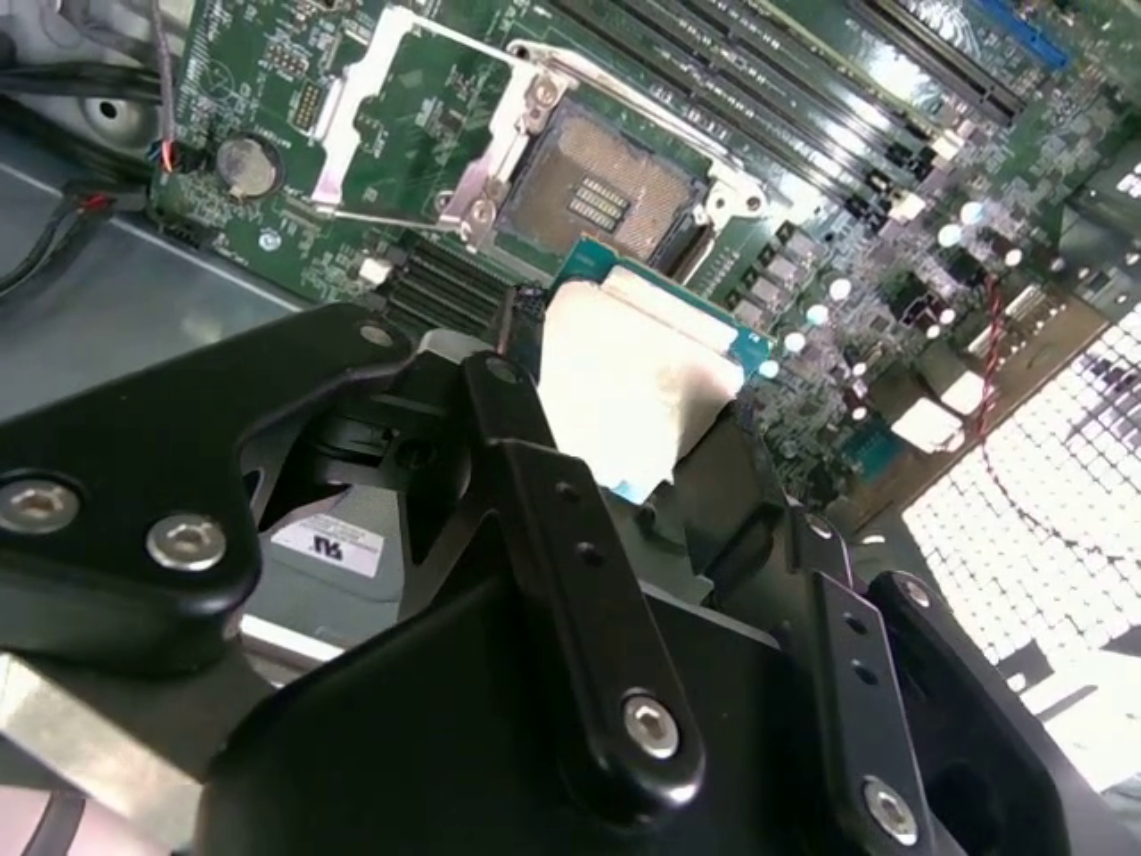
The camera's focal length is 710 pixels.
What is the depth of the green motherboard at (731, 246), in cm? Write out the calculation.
Physical span: about 31.3 cm
Edge pixels: (209, 246), (1054, 246)
Span in the image = 1054 - 209 = 845 px
Distance = focal length * physical span / span in the image = 710 * 31.3 / 845 = 26.3 cm
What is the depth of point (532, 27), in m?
0.22
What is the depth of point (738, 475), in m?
0.14
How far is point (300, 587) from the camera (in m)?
0.18
